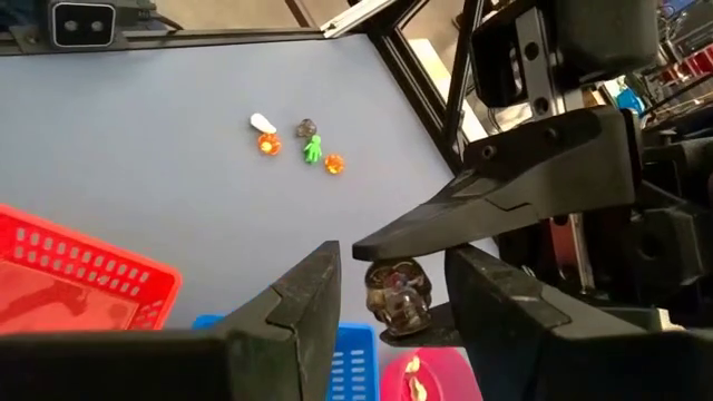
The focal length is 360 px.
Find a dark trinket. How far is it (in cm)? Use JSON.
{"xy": [398, 295], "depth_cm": 10.0}
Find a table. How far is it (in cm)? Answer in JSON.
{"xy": [133, 145], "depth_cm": 30.9}
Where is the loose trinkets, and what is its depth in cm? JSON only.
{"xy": [314, 149], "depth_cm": 42.0}
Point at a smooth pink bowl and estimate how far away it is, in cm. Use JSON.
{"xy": [429, 378], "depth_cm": 39.9}
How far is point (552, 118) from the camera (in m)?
0.115
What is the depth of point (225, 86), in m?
0.392
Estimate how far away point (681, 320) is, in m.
0.115
